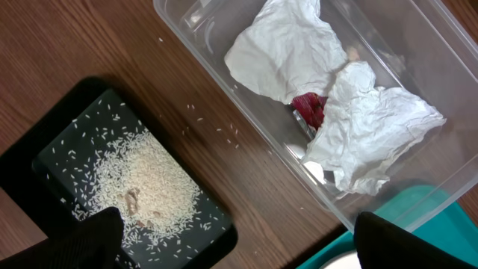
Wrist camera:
> Work out how far left or right the black tray at [37, 184] is from the claw.
1) 27.8 cm right
2) 27.8 cm left
2
> fingertips to the black tray at [37, 184], forward component along the gripper's axis only?
1) 40.1 cm
2) 19.6 cm
2
